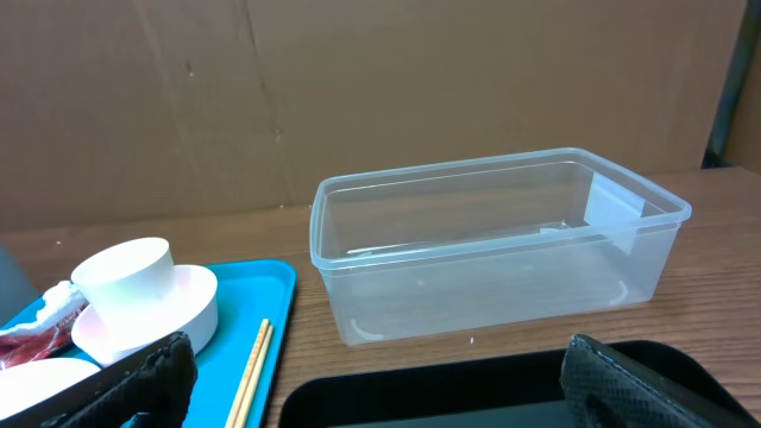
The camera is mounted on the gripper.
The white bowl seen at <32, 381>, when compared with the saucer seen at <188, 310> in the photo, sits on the left.
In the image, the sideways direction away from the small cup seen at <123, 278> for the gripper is right.
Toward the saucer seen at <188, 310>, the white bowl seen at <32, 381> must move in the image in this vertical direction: up.
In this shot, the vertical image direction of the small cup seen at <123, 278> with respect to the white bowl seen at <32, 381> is up.
